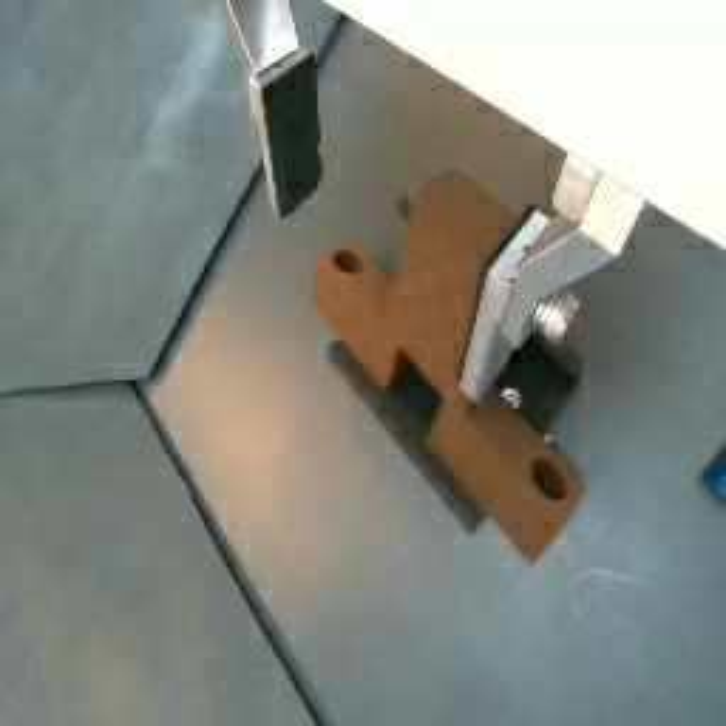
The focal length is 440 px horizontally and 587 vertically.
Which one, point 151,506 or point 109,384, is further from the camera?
point 109,384

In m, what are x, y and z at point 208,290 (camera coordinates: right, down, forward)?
(-0.127, -0.047, 0.382)

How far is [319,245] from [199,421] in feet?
0.49

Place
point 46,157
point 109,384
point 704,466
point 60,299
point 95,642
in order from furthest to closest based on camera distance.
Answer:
point 109,384 > point 60,299 > point 46,157 > point 95,642 > point 704,466

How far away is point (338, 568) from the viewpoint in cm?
30.1

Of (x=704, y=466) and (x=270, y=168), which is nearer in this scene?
(x=270, y=168)

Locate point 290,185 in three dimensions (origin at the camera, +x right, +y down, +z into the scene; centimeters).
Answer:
(-2.3, -4.8, 15.8)

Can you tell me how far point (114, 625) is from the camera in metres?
0.30

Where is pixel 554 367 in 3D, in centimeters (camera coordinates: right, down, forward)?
(11.4, 0.2, 25.2)

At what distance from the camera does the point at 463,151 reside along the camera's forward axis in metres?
0.30

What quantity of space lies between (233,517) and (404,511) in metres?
0.14

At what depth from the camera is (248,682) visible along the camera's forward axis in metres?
0.29

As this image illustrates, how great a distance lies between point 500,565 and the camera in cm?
25.9

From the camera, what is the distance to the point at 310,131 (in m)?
0.15

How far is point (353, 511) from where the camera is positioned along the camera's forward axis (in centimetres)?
30.1

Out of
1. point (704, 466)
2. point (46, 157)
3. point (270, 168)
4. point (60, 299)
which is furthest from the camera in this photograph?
point (60, 299)

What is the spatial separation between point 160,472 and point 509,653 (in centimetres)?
27.7

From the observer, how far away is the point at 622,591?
23.2 centimetres

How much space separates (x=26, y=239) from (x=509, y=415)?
359mm

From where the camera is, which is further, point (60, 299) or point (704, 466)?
point (60, 299)

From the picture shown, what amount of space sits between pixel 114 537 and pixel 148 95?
0.833 feet

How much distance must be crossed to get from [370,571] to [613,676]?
0.14 meters

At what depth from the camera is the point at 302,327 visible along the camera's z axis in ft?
1.10
